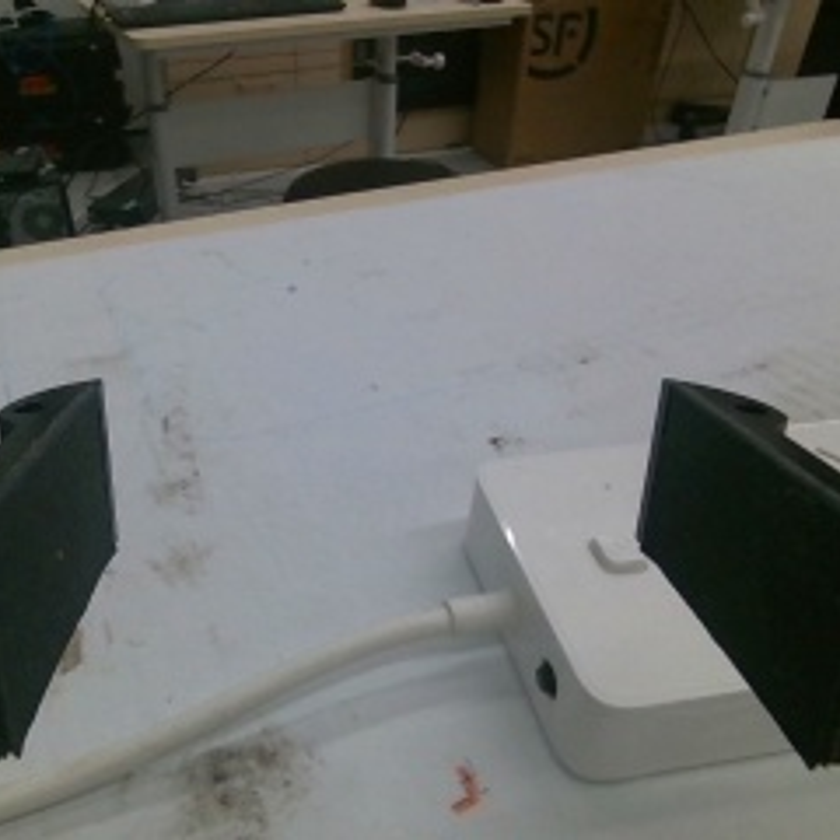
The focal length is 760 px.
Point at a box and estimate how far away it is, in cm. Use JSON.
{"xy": [565, 82], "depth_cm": 248.1}
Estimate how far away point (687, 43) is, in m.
2.525
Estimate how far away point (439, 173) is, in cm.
124.9
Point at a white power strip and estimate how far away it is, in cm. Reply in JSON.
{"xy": [649, 708], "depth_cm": 16.4}
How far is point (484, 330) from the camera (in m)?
0.357
